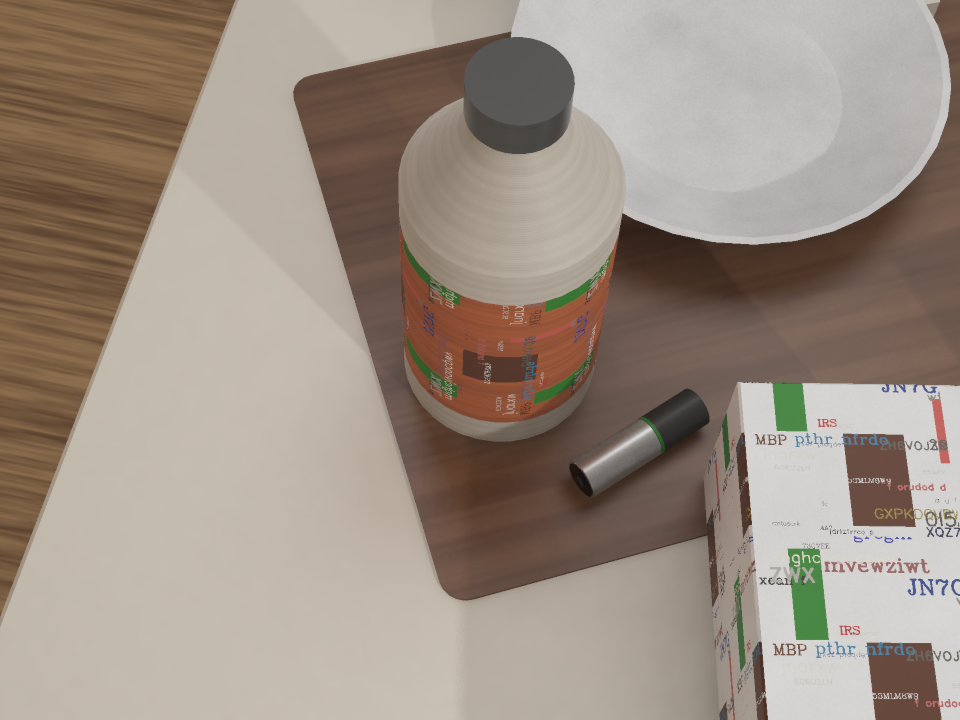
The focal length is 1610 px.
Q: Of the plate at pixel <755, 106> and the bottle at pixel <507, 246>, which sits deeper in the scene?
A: the plate
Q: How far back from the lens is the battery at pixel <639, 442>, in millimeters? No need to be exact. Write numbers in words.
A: five hundred forty-one millimetres
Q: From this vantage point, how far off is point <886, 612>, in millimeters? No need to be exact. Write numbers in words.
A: four hundred fifty-four millimetres
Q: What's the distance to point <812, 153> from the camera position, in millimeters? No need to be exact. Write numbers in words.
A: six hundred twelve millimetres
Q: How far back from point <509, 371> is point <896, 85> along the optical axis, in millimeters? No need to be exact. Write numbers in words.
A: one hundred five millimetres
